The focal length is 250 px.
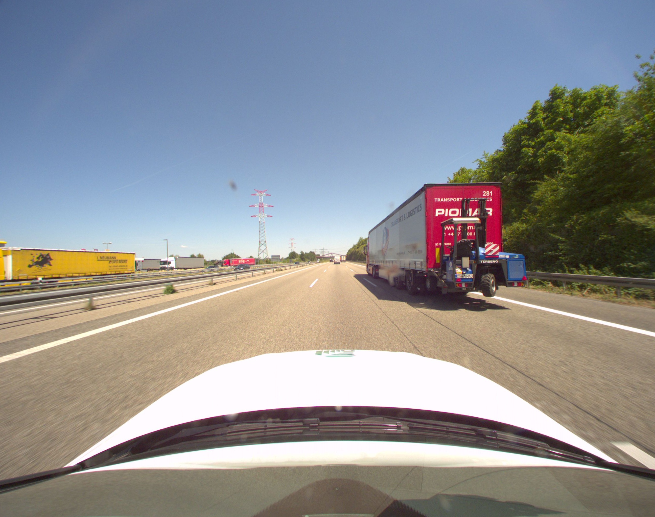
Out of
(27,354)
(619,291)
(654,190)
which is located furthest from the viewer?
(654,190)

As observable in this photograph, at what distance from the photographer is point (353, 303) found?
8.54 m

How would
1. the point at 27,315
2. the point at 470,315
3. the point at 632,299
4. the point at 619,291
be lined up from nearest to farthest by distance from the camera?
the point at 470,315, the point at 27,315, the point at 632,299, the point at 619,291

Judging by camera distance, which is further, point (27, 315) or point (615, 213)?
point (615, 213)

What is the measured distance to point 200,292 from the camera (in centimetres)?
1218

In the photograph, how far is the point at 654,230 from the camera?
967 centimetres

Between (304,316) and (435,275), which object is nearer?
(304,316)

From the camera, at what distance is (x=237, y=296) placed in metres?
10.4

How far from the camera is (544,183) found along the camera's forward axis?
51.3 ft

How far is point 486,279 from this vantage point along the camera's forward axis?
599 centimetres

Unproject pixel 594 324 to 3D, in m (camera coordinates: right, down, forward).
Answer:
(5.82, 1.47, 5.43)

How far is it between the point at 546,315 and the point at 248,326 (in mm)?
7562

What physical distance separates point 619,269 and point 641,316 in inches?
280

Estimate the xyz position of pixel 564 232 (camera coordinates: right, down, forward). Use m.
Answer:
(13.14, -1.39, 13.88)

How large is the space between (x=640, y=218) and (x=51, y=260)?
144 feet

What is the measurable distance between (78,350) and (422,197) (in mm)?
9535

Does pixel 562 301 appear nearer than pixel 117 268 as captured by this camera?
Yes

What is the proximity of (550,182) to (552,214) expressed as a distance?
7.15ft

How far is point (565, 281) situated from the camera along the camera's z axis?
12.1 meters

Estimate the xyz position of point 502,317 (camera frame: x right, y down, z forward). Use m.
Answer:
(4.28, 1.49, 6.14)

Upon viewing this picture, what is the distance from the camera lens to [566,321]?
573 cm

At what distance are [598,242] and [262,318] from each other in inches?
621

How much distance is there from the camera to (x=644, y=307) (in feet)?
23.0
